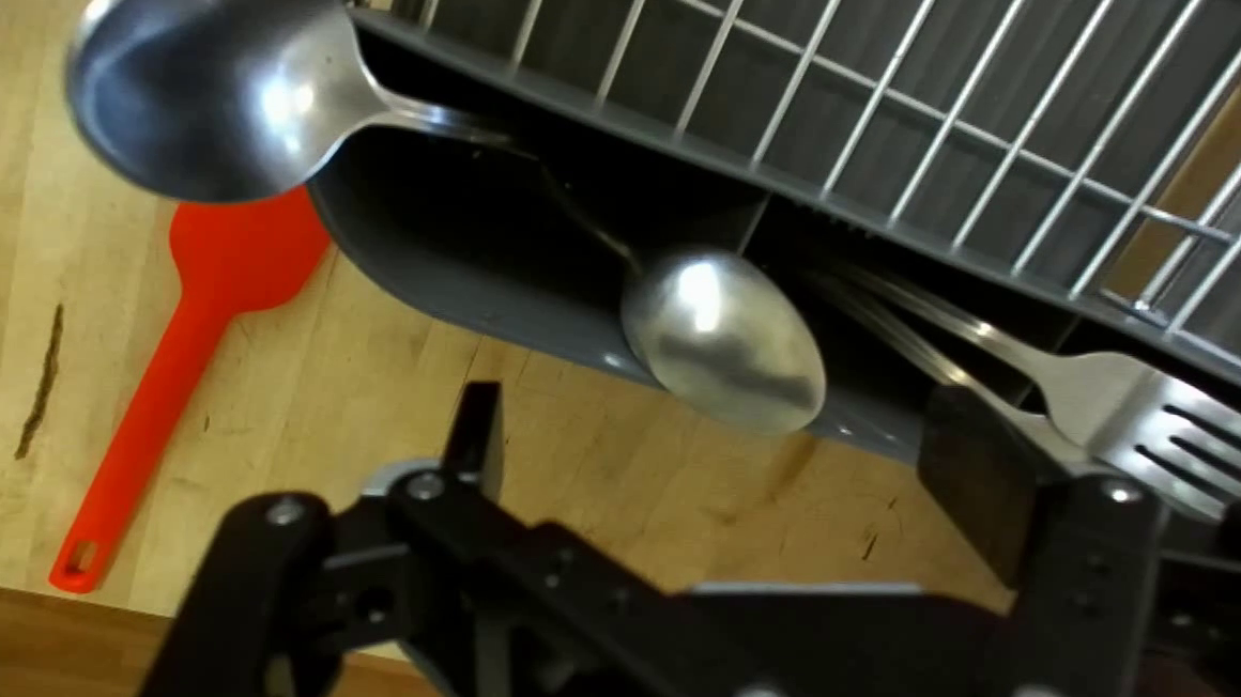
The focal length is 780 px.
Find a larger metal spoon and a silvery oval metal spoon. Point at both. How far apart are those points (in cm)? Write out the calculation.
Larger metal spoon: at (218, 80), depth ~ 12.0 cm
Silvery oval metal spoon: at (728, 340), depth ~ 17.0 cm
Gap in the image plane ~ 9.7 cm
Depth gap = 17.0 - 12.0 = 5.0 cm
Straight-line distance = sqrt(gap in the image plane**2 + depth gap**2) = sqrt(9.7**2 + 5.0**2) = 10.9 cm
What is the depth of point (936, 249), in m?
0.186
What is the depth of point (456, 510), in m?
0.110
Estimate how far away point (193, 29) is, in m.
0.110
